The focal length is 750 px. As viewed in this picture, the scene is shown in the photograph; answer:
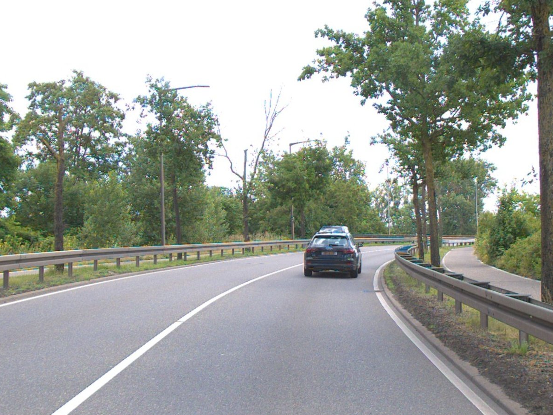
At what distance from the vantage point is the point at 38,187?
156ft

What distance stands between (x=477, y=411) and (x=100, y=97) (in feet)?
180

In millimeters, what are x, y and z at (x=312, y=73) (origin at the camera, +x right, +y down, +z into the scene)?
(1109, -3892, 22938)

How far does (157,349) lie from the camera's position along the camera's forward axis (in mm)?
9239

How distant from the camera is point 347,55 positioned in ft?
74.9

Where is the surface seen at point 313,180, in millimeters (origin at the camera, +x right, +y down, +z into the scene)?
(2841, -1920, 56834)

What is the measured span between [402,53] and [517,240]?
904 centimetres

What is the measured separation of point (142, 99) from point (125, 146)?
26214 millimetres

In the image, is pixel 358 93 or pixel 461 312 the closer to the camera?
pixel 461 312

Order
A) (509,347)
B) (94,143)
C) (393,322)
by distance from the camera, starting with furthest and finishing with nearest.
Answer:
(94,143)
(393,322)
(509,347)

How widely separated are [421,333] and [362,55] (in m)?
13.2

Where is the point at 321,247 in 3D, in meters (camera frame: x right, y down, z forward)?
(1.43, 1.19, 23.55)

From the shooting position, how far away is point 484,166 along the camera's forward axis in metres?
31.1

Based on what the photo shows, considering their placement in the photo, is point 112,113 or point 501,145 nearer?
point 501,145

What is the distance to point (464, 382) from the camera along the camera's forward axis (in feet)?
24.7

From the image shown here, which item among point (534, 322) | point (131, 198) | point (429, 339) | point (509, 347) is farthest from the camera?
point (131, 198)

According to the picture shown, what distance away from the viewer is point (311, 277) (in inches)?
955

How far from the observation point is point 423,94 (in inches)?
841

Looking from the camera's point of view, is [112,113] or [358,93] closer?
[358,93]

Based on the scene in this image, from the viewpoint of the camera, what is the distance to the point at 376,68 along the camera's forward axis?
20.1 meters

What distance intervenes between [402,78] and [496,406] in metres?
14.8

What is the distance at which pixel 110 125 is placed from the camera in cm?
6059

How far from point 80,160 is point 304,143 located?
17217mm
